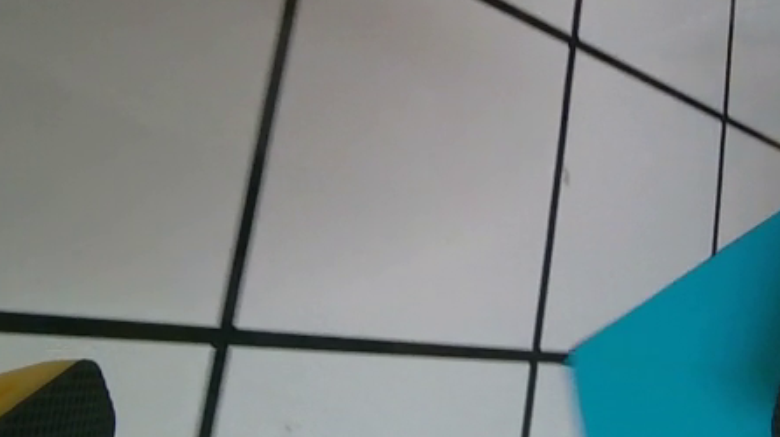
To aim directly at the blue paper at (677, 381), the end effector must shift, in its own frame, down.
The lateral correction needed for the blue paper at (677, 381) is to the right.
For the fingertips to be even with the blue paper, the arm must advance 0.12 meters.
